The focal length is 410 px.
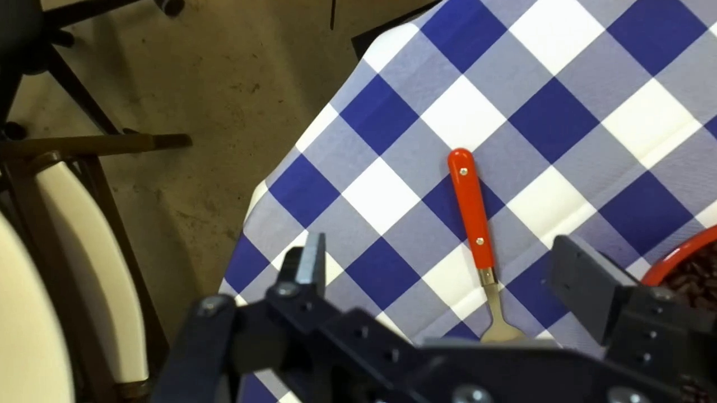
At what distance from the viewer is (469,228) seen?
0.285m

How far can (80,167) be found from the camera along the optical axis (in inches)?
30.66

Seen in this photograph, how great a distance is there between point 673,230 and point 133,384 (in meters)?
0.839

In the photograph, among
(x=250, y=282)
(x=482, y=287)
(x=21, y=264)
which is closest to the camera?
(x=482, y=287)

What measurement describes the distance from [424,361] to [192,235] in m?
1.204

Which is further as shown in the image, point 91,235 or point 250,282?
point 91,235

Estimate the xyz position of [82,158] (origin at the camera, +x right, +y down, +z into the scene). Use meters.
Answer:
(-0.528, -0.082, 0.788)

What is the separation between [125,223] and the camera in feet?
3.994

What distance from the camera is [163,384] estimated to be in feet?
0.262

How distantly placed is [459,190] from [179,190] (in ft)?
3.452

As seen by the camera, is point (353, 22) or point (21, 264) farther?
point (353, 22)

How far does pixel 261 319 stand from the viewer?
0.358 ft

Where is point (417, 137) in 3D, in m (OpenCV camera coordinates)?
(0.042, -0.046, 0.292)

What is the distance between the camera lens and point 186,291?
121.3 cm

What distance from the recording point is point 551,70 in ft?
0.888

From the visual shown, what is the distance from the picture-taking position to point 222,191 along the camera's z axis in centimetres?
113.9

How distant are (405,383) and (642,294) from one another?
0.084 metres
